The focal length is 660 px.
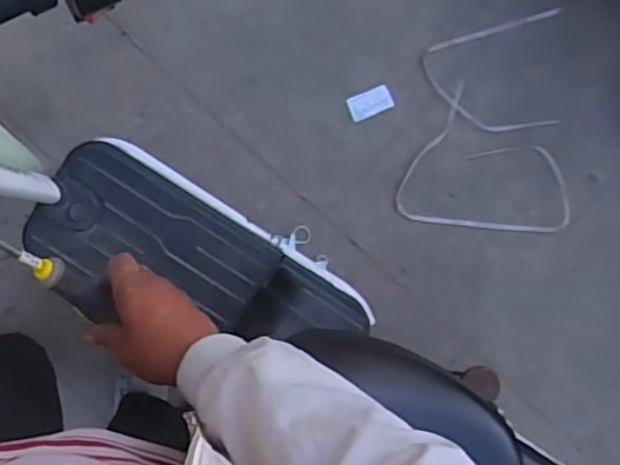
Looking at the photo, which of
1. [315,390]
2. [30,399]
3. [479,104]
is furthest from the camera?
[479,104]

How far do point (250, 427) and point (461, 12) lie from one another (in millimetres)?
1344

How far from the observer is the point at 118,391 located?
1252mm

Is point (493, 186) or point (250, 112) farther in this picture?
point (493, 186)

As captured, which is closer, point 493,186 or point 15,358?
point 15,358

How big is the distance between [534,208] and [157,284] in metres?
1.180

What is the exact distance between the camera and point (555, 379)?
61.46 inches

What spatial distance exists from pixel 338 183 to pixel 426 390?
0.796 m

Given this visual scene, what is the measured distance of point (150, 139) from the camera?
4.341 ft

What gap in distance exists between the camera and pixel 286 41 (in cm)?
141.5

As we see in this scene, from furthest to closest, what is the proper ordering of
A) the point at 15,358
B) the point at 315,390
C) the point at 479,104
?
the point at 479,104
the point at 15,358
the point at 315,390

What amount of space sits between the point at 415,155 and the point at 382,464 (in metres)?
1.165

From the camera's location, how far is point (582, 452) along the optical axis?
5.084ft

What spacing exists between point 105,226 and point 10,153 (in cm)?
20.5

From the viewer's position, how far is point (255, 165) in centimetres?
134.5

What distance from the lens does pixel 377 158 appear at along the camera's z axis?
145.3cm

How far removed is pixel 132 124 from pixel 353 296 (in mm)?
580

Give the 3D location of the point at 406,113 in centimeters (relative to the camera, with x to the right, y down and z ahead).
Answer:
(18.9, -25.2, 148.8)

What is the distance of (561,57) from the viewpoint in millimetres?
1554

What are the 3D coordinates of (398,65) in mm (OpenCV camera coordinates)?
(174, -361, 1510)

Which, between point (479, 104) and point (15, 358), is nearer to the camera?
point (15, 358)

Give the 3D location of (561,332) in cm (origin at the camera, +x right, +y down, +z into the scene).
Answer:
(53.3, 22.3, 158.6)

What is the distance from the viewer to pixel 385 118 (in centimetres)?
147.2
